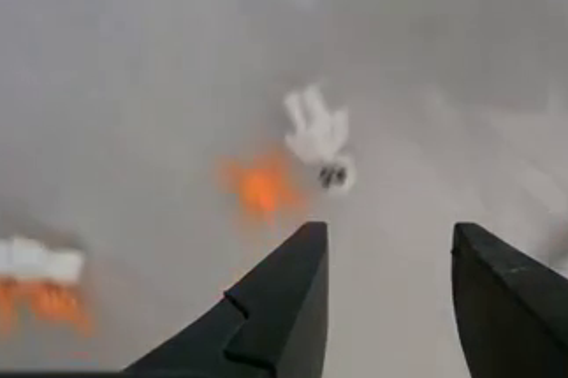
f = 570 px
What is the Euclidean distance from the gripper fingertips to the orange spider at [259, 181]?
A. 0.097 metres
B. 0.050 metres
A
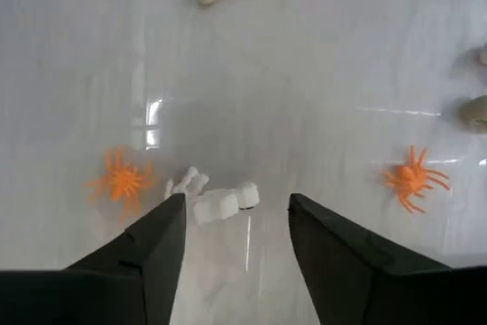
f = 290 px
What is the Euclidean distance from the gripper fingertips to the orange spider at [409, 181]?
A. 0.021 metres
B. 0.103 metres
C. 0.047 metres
B
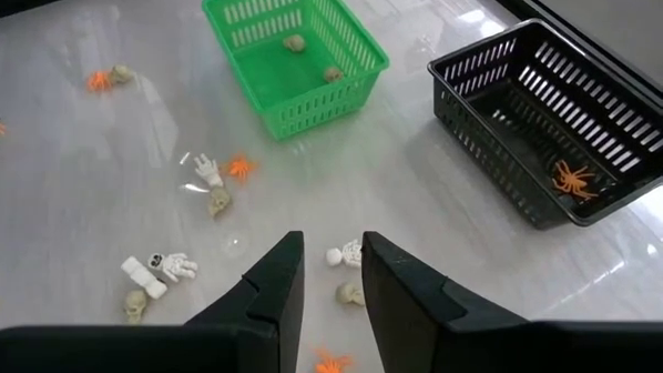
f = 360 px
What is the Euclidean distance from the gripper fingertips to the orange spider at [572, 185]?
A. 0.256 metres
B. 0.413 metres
A
